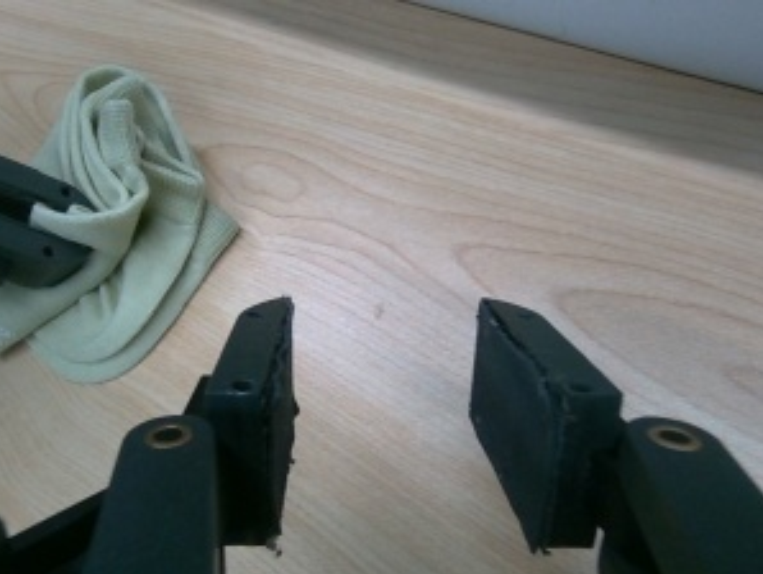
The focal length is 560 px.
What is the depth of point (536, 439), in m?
0.08
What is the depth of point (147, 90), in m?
0.17
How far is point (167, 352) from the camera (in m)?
0.17
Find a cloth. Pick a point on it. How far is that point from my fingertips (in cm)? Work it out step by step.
Where the fingertips would meet: at (380, 339), depth: about 11.2 cm
Cloth: at (96, 321), depth: about 17.3 cm
Forward = object depth - fingertip depth = 17.3 - 11.2 = 6.1 cm
Right of the fingertips: about -8.4 cm
Down from the fingertips: about -0.2 cm
Total distance = sqrt(forward^2 + right^2 + down^2) = sqrt(6.1^2 + (-8.4)^2 + (-0.2)^2) = 10.4 cm
